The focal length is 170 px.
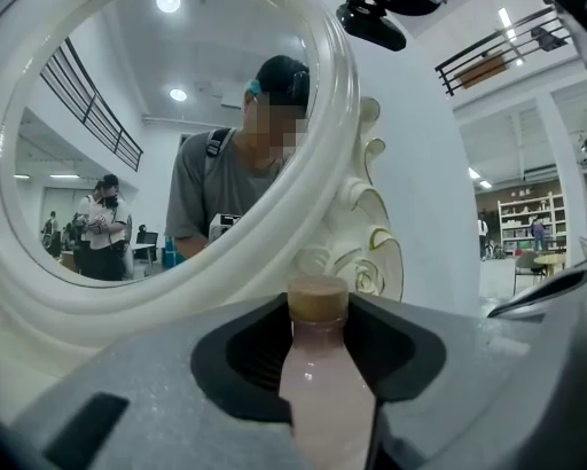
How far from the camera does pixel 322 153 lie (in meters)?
0.150

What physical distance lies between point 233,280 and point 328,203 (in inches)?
4.09

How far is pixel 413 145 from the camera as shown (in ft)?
0.847

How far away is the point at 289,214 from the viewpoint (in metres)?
0.138

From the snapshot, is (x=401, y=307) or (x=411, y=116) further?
(x=411, y=116)

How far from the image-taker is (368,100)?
16.8 centimetres

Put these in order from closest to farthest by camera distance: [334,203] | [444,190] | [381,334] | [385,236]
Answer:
[381,334]
[334,203]
[385,236]
[444,190]

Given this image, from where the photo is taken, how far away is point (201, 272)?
4.67 inches

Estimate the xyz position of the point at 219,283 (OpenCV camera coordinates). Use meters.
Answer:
(-0.053, 0.035, 0.122)

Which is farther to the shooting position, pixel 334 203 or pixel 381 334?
pixel 334 203

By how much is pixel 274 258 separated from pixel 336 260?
5.9cm

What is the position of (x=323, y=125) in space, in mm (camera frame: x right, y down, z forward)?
(29, -112, 154)

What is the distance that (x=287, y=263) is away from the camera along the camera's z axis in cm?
14.3

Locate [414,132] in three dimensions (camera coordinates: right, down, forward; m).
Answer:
(0.246, -0.208, 0.265)

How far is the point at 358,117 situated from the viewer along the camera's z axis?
16.8 centimetres

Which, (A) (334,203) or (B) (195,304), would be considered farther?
(A) (334,203)

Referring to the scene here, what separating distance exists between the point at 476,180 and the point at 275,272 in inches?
206.45

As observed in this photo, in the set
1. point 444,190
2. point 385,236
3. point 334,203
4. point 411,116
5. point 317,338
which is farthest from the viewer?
point 444,190

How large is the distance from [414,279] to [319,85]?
1.050ft

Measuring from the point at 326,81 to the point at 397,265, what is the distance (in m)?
0.250

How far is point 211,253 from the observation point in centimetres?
12.4

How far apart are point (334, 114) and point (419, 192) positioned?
0.215 meters

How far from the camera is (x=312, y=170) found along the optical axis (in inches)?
5.73
